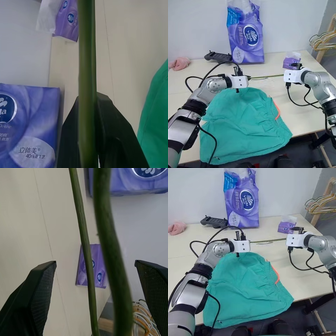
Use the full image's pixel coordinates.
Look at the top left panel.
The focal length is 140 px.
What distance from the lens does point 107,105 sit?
72mm

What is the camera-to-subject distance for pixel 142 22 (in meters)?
0.227

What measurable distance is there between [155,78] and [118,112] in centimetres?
13.2

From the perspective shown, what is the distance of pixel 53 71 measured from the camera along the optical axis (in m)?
0.573

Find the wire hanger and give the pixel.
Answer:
(86, 80)

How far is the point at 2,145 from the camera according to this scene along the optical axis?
351 millimetres

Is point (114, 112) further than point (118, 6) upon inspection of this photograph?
No

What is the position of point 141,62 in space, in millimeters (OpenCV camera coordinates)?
(89, -34, 217)

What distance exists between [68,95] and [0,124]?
20.1 centimetres

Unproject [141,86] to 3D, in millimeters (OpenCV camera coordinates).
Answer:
(87, 4, 211)

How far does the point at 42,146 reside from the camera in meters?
0.364

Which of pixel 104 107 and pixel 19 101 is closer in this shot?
pixel 104 107

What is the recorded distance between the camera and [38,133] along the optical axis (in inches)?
14.61

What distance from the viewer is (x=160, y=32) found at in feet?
0.643

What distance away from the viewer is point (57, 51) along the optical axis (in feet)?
1.864

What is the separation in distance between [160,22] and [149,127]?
0.147 metres

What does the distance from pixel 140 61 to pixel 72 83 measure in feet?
0.738
